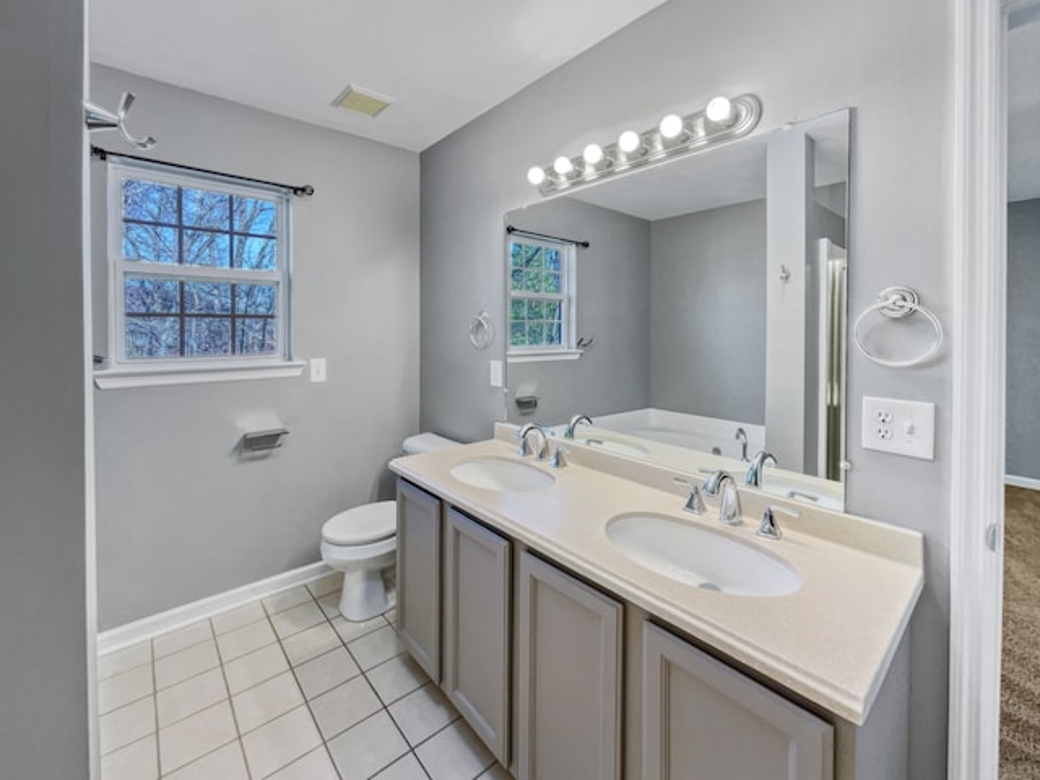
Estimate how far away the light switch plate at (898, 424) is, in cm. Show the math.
Opposite edges: (861, 428), (935, 428)
Actual span ≈ 17.9 cm
Span in the image = 935 - 861 = 74 px
Focal length ≈ 460 px
Distance from the camera = focal length * actual span / span in the image = 460 * 17.9 / 74 = 111.3 cm
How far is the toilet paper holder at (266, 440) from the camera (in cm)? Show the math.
Opposite edges: (240, 439), (288, 433)
Actual span ≈ 25.1 cm
Span in the image = sqrt((288 - 240)^2 + (439 - 433)^2) = 48 px
Distance from the camera = focal length * actual span / span in the image = 460 * 25.1 / 48 = 240.5 cm
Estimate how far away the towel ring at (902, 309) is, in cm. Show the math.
Opposite edges: (851, 329), (944, 329)
Actual span ≈ 21.9 cm
Span in the image = 944 - 851 = 93 px
Distance from the camera = focal length * actual span / span in the image = 460 * 21.9 / 93 = 108.3 cm
